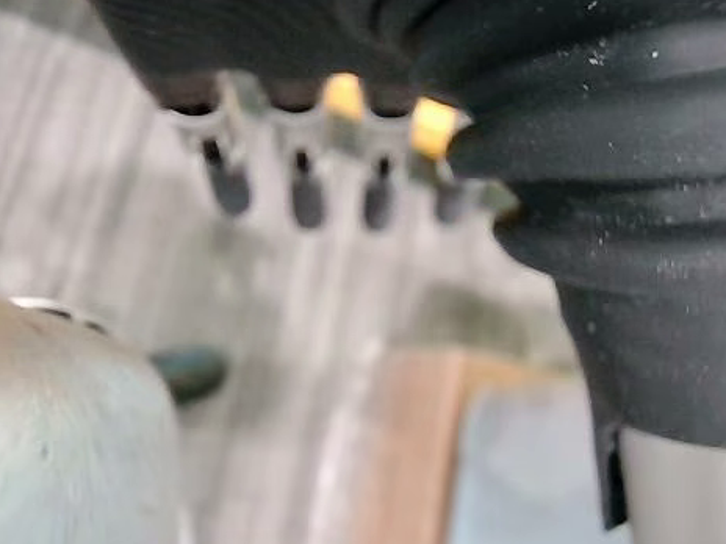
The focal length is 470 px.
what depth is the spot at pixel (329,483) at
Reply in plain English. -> The spot at pixel (329,483) appears at a camera distance of 57.3 centimetres.
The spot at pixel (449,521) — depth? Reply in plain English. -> The distance from the camera to the spot at pixel (449,521) is 43.7 centimetres.
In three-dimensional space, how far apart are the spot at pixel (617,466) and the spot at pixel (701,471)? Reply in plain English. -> The direct distance between the spot at pixel (617,466) and the spot at pixel (701,471) works out to 1.6 centimetres.
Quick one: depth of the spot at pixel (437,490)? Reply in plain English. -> The spot at pixel (437,490) sits 45.4 centimetres from the camera.
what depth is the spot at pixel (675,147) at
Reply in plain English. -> From the lens, the spot at pixel (675,147) is about 5.0 centimetres away.
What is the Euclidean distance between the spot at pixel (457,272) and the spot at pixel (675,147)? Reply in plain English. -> The distance from the spot at pixel (457,272) to the spot at pixel (675,147) is 65.4 centimetres.
